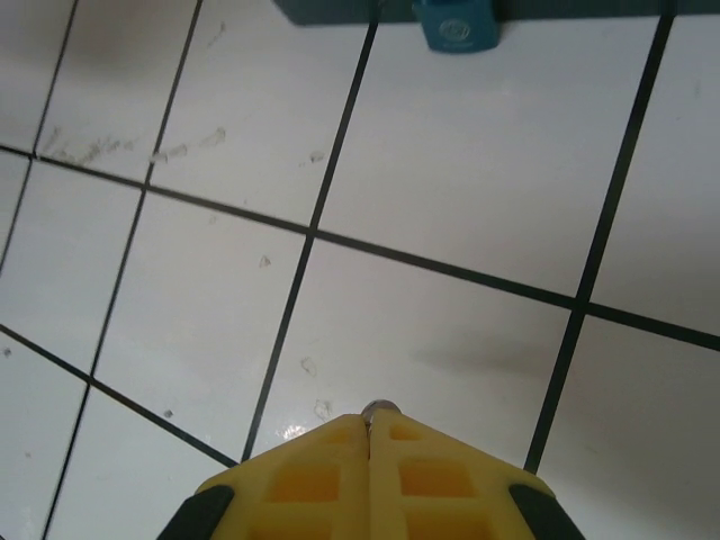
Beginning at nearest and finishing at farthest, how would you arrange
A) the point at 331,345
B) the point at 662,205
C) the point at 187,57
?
the point at 662,205, the point at 331,345, the point at 187,57

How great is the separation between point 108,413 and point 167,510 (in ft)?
0.181

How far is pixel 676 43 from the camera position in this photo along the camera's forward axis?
0.133m

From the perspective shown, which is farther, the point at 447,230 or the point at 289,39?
the point at 289,39

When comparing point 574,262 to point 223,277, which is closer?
point 574,262

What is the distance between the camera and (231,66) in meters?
0.204

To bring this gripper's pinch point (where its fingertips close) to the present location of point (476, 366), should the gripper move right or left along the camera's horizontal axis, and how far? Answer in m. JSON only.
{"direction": "right", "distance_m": 0.036}

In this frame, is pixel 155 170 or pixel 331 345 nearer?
pixel 331 345

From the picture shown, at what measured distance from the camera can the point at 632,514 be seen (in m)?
0.125

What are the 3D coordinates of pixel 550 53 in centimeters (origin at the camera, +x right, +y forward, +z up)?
(6.4, 14.7, 7.4)

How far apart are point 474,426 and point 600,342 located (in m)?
0.047

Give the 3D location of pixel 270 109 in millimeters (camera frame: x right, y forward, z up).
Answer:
(-39, 192, 71)

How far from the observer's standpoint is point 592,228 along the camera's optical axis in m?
0.137

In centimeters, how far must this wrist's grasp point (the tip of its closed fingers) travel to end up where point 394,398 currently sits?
6.4

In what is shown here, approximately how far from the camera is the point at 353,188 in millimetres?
171

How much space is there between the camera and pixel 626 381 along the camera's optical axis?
0.129 meters

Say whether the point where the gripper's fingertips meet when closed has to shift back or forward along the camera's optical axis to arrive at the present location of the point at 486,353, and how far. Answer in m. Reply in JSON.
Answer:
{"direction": "forward", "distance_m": 0.052}

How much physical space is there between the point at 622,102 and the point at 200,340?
7.13 inches

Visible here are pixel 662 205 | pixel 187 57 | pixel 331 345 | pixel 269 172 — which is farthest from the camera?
pixel 187 57

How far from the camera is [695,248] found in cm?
12.5

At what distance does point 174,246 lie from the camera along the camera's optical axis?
0.674ft

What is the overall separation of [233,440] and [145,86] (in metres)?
0.180

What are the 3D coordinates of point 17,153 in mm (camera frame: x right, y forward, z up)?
(-207, 266, 73)

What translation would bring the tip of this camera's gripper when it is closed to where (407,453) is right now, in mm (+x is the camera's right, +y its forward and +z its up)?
(6, -20, 5)

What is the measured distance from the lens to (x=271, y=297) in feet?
0.595

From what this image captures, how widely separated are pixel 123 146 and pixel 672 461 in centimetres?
26.2

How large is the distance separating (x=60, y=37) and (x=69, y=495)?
0.255 meters
